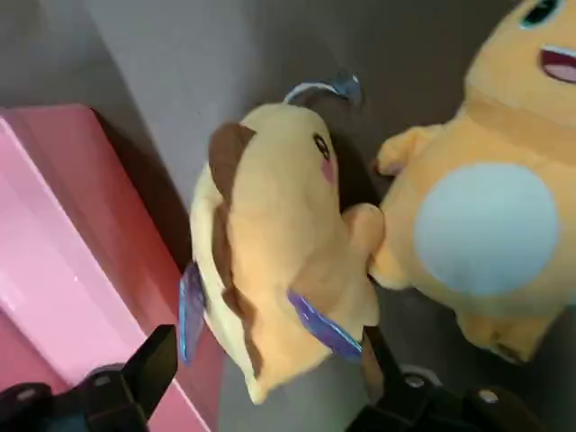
<question>Is the yellow doll at pixel (479,207) found on the right side of the jaws from the camera's view?
(A) Yes
(B) No</question>
<answer>A</answer>
<question>Forward distance along the tool axis, fingertips to the yellow doll at pixel (479,207)?
(A) 0.067 m
(B) 0.110 m</question>
<answer>A</answer>
